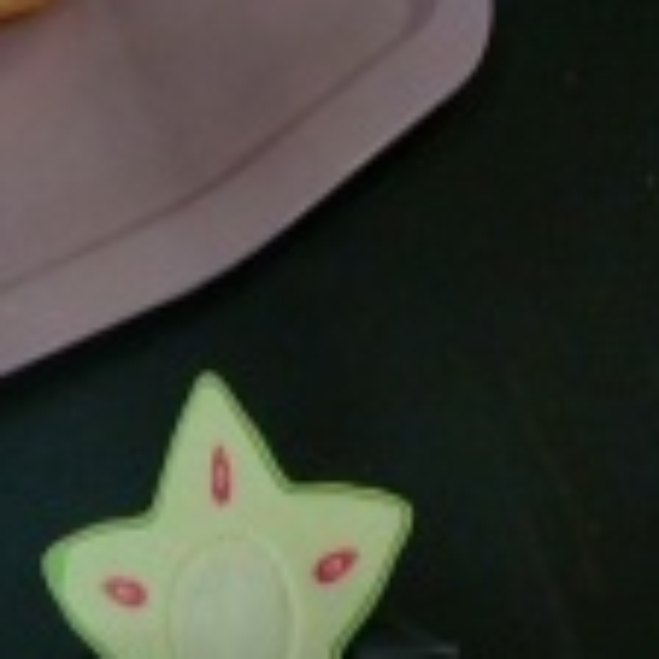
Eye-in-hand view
How far are the pink tray @ (167, 126) and pixel (202, 2) from each other?
A) 41 mm
B) 26 mm
Answer:
B
Give me the depth of the pink tray @ (167, 126).
A) 1044 mm
B) 217 mm
C) 476 mm
D) 2291 mm
Answer:
B
What's the range from the camera to pixel (361, 338)?
A) 107 mm
B) 207 mm
Answer:
B
